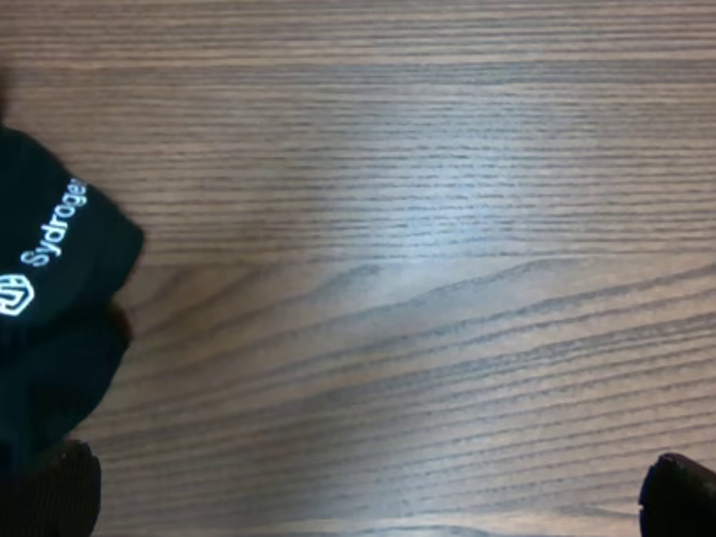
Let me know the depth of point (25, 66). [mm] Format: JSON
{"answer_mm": 256}
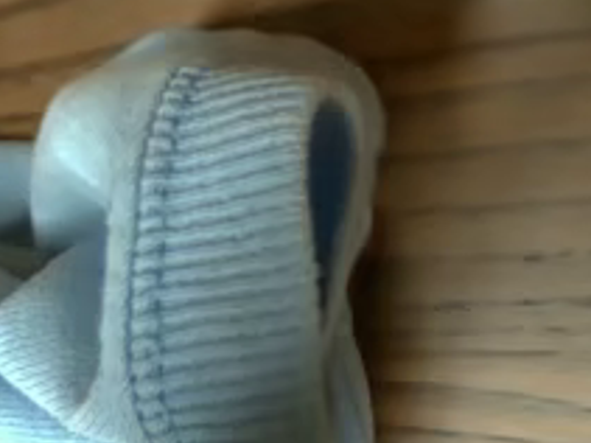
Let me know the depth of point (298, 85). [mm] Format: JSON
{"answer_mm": 104}
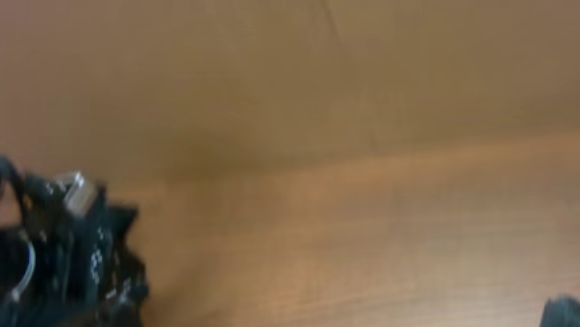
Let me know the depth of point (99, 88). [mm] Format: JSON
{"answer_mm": 694}
